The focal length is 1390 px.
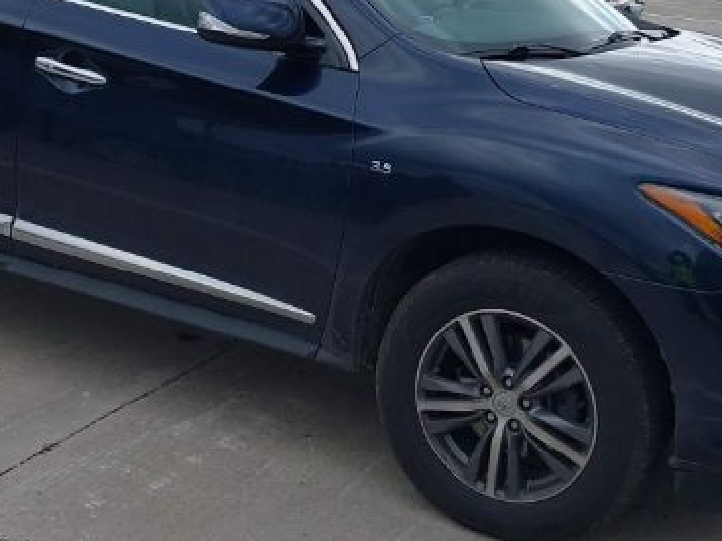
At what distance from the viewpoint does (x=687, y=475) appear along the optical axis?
3591 mm

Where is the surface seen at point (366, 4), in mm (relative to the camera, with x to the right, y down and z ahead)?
(17, -774, 4003)

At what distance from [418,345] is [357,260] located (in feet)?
0.97

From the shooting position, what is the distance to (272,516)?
3.94 meters

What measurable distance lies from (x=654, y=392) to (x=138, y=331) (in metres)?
2.28

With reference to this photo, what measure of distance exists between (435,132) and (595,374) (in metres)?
0.77

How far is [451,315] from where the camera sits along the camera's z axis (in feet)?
12.4

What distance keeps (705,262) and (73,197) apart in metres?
2.03

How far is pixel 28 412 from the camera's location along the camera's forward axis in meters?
4.49

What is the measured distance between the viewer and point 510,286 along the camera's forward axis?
366 centimetres

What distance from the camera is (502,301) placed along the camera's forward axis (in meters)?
3.68

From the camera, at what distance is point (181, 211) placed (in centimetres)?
419

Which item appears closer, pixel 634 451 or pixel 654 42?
pixel 634 451

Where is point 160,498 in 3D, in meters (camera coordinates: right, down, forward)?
(-0.57, 0.64, 3.98)

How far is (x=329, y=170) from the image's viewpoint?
12.8 feet

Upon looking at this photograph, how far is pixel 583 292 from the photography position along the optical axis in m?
3.59

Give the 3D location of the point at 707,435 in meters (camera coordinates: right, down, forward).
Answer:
(0.87, 0.41, 3.52)

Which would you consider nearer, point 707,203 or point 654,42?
point 707,203

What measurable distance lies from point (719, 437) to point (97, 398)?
2085 millimetres

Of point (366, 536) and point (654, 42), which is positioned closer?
point (366, 536)

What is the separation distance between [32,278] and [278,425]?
3.10ft
